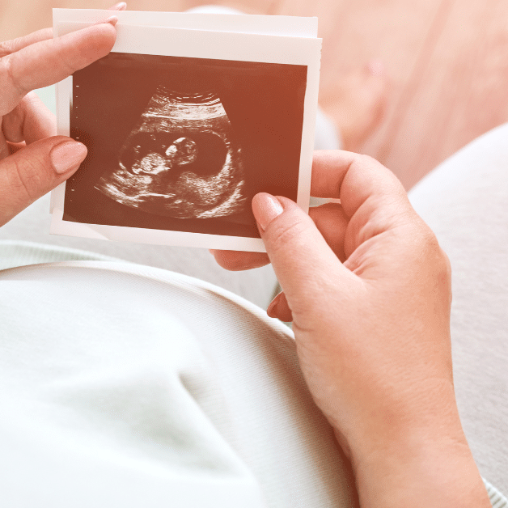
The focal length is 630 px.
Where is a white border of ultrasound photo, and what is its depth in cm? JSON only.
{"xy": [196, 51], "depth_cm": 24.6}
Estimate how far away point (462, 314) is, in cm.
31.0
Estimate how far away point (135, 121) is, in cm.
25.9
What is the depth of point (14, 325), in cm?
20.9
